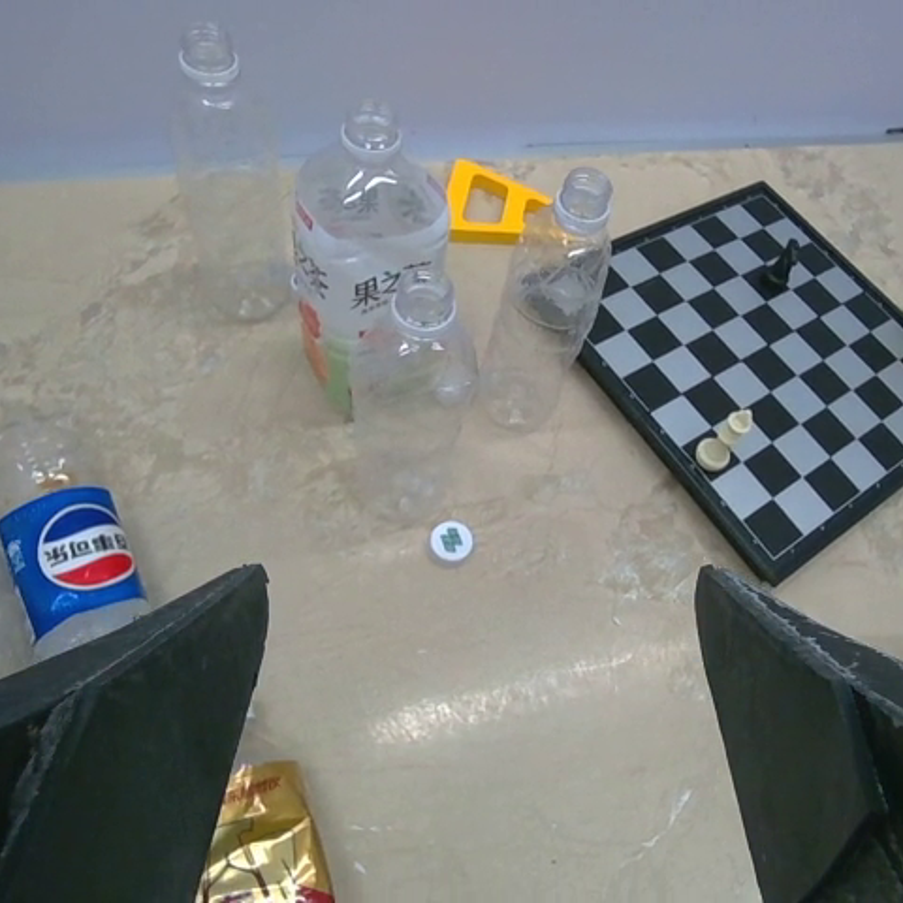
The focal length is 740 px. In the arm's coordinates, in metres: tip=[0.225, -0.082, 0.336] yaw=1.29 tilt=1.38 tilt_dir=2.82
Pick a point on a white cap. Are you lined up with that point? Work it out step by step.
White cap: at (452, 540)
Going straight down, the gripper lands at: (398, 783)
Gap right in the picture ≈ 0.025 m
Gap up in the picture ≈ 0.151 m
Picture right, in the arm's axes = (cos(yaw), sin(yaw)) = (cos(1.29), sin(1.29)) = (0.277, 0.961)
Picture up, in the arm's axes = (-sin(yaw), cos(yaw)) = (-0.961, 0.277)
Move = gap right × picture right + gap up × picture up = 0.025 × (0.277, 0.961) + 0.151 × (-0.961, 0.277) = (-0.138, 0.066) m
Goal = tip + move = (0.225, -0.082) + (-0.138, 0.066) = (0.087, -0.016) m
Length of the move = √((-0.138)² + 0.066²) = 0.153 m
Lined up (within 0.02 m)? 0.153 ≥ 0.02, so no
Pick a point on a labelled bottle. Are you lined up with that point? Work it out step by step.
Labelled bottle: at (66, 546)
Going straight down, the gripper lands at: (398, 783)
Gap right in the picture ≈ -0.193 m
Gap up in the picture ≈ 0.110 m
Picture right, in the arm's axes = (cos(yaw), sin(yaw)) = (cos(1.29), sin(1.29)) = (0.277, 0.961)
Picture up, in the arm's axes = (-sin(yaw), cos(yaw)) = (-0.961, 0.277)
Move = gap right × picture right + gap up × picture up = -0.193 × (0.277, 0.961) + 0.110 × (-0.961, 0.277) = (-0.159, -0.155) m
Goal = tip + move = (0.225, -0.082) + (-0.159, -0.155) = (0.066, -0.237) m
Length of the move = √((-0.159)² + (-0.155)²) = 0.222 m
Lined up (within 0.02 m)? 0.222 ≥ 0.02, so no
